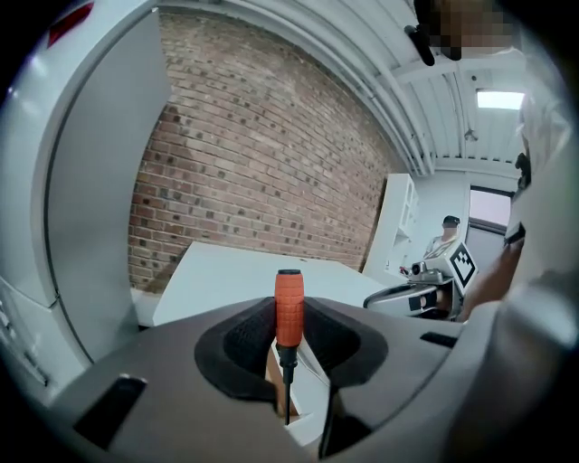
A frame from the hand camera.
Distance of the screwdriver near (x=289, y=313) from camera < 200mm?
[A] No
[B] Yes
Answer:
[B] Yes
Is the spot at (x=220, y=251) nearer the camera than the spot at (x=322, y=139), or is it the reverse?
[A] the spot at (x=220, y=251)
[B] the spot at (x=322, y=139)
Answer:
[A] the spot at (x=220, y=251)
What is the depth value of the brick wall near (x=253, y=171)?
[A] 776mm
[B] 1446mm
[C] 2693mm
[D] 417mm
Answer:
[A] 776mm
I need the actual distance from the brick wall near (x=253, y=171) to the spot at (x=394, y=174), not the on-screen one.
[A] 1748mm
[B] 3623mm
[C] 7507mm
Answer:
[A] 1748mm
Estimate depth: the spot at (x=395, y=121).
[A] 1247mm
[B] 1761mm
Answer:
[A] 1247mm
